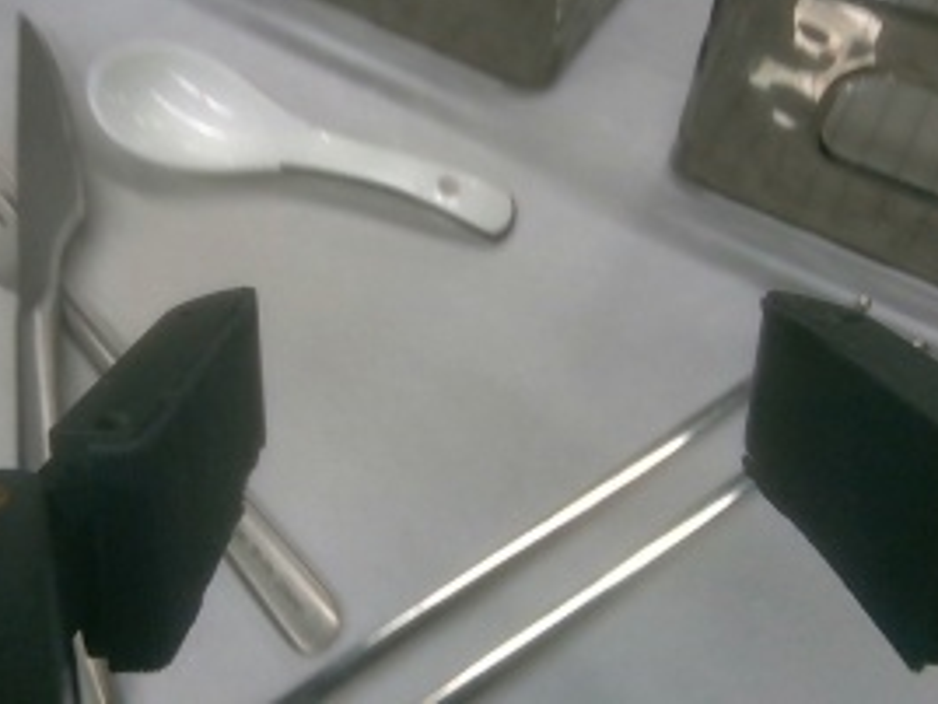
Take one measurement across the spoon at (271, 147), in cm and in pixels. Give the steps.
True size: about 14.1 cm
Opposite edges: (88, 74), (500, 239)
Size in pixels = sqrt((500 - 88)^2 + (239 - 74)^2) = 444 px
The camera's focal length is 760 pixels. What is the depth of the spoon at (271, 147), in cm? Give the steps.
Depth = focal length * true size / size in pixels = 760 * 14.1 / 444 = 24.1 cm
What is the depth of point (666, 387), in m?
0.196
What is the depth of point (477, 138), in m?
0.241
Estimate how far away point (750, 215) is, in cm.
22.0
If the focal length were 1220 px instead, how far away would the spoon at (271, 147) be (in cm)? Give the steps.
Depth = focal length * true size / size in pixels = 1220 * 14.1 / 444 = 38.7 cm
